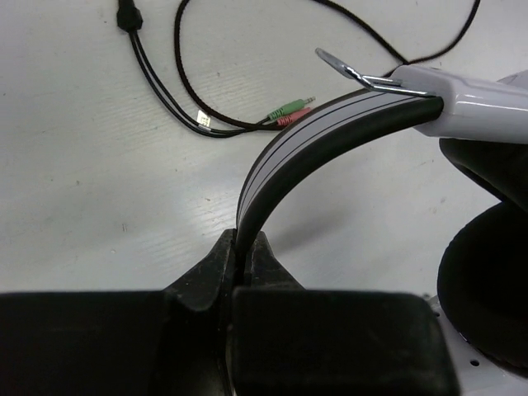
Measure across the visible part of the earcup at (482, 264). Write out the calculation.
Actual size ≈ 6.9 cm
Edge pixels: (482, 214), (482, 351)
Apparent size = 351 - 214 = 137 px
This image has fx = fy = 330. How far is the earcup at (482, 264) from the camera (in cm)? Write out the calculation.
Depth = focal length * actual size / apparent size = 330 * 6.9 / 137 = 16.6 cm
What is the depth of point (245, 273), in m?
0.09
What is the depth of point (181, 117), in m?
0.24
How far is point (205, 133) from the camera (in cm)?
25.3
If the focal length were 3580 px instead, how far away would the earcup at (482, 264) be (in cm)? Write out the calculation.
Depth = focal length * actual size / apparent size = 3580 * 6.9 / 137 = 180.3 cm
